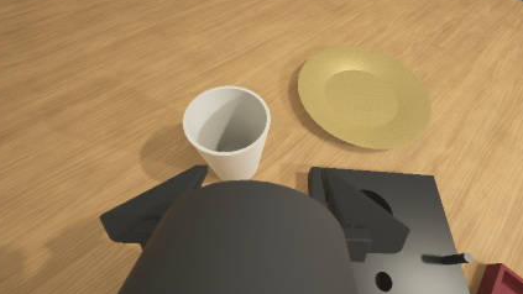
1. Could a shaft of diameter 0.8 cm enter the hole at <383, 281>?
Yes.
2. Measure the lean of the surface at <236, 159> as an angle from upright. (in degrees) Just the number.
6
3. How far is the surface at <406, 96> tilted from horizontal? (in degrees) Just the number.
20
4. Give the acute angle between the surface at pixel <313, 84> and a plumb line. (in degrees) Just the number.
72
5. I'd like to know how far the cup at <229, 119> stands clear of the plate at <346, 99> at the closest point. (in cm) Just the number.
7.9
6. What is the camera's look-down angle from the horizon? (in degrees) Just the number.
61
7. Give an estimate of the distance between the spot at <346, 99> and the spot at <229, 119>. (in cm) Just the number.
17.5
